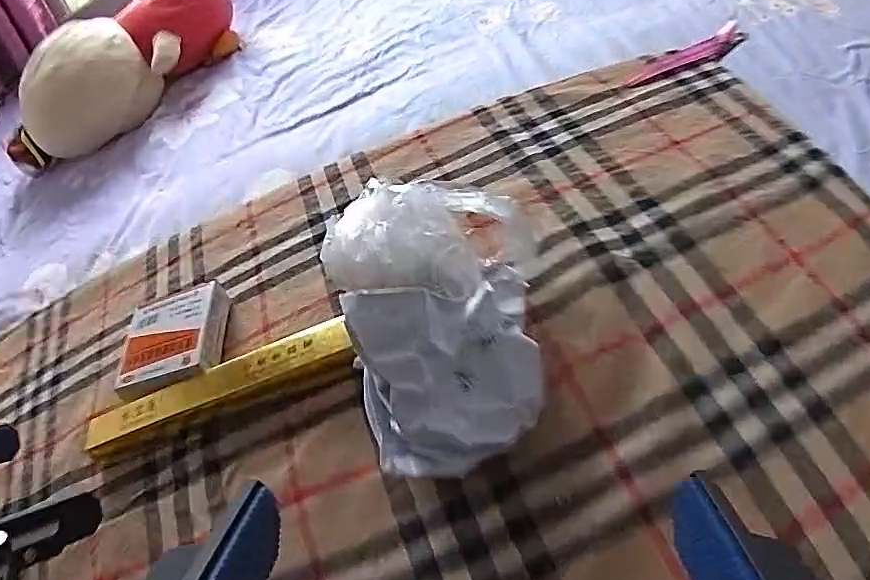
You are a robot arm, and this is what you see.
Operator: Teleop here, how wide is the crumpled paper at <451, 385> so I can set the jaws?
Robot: 6 centimetres
